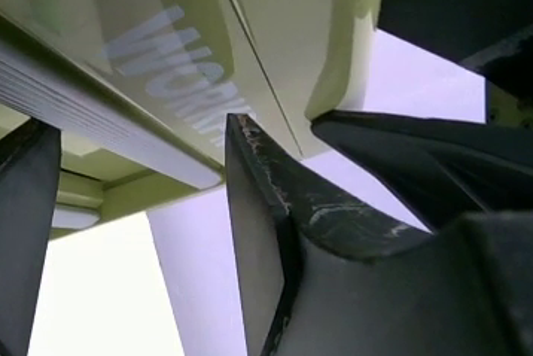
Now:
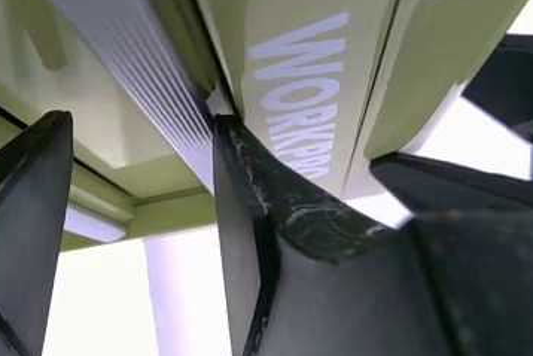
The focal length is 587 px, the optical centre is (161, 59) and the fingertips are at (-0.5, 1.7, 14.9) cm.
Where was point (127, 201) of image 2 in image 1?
[96, 187]
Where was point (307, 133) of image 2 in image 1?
[219, 110]
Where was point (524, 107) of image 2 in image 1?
[470, 41]
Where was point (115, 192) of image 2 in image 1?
[82, 181]
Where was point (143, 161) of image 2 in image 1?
[92, 151]
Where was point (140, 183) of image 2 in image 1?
[104, 169]
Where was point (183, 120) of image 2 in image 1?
[80, 117]
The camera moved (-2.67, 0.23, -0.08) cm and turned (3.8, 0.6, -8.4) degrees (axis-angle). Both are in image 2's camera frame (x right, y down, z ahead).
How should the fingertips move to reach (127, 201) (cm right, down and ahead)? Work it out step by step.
In image 1: (96, 187)
Lens distortion: small
With the camera's turn undone = (96, 187) rotated by (-3.8, -0.6, 8.4) degrees = (67, 217)
Parallax in x = 67 − 127 = -60 px
Pixels from centre = 67 − 161 = -94 px
Depth = (focal length × move right − pixels from centre × move ahead) ÷ parallax = (587 × (-2.67) − (-94) × (-0.08)) ÷ (-60) = (-1567.29 − 7.52) ÷ (-60) = -1574.81 ÷ (-60) = 26.2 cm
Right of the camera = (x − centre x) × depth ÷ focal length = (127 − 161) × 26.2 ÷ 587 = -1.5 cm
Down from the camera = (y − centre y) × depth ÷ focal length = (201 − 59) × 26.2 ÷ 587 = 6.3 cm
Offset = (right, down, depth) − fingertips = (-1.5, 6.3, 26.2) − (-0.5, 1.7, 14.9) = (-1.0, 4.6, 11.3) cm
Between the fingers? no
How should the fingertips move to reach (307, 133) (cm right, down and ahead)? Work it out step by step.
In image 1: (219, 110)
Lens distortion: small
With the camera's turn undone = (219, 110) rotated by (-3.8, -0.6, 8.4) degrees = (202, 157)
Parallax in x = 202 − 307 = -105 px
Pixels from centre = 202 − 161 = 41 px
Depth = (focal length × move right − pixels from centre × move ahead) ÷ parallax = (587 × (-2.67) − 41 × (-0.08)) ÷ (-105) = (-1567.29 − (-3.28)) ÷ (-105) = -1564.01 ÷ (-105) = 14.9 cm
Right of the camera = (x − centre x) × depth ÷ focal length = (307 − 161) × 14.9 ÷ 587 = 3.7 cm
Down from the camera = (y − centre y) × depth ÷ focal length = (133 − 59) × 14.9 ÷ 587 = 1.9 cm
Offset = (right, down, depth) − fingertips = (3.7, 1.9, 14.9) − (-0.5, 1.7, 14.9) = (4.2, 0.2, 0.0) cm
Between the fingers? maybe
